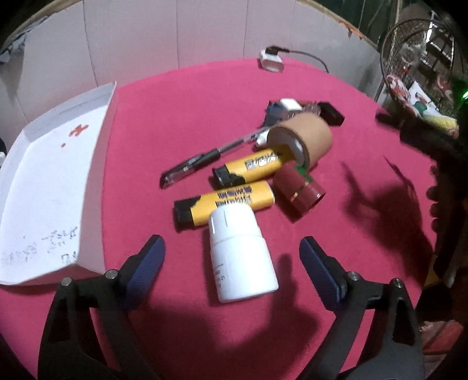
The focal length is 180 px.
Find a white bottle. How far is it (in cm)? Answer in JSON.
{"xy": [241, 260], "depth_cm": 9.1}
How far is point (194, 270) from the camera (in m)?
0.116
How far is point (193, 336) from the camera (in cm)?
8.9
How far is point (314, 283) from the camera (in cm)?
8.2
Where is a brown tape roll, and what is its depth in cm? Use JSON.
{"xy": [306, 132], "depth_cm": 14.0}
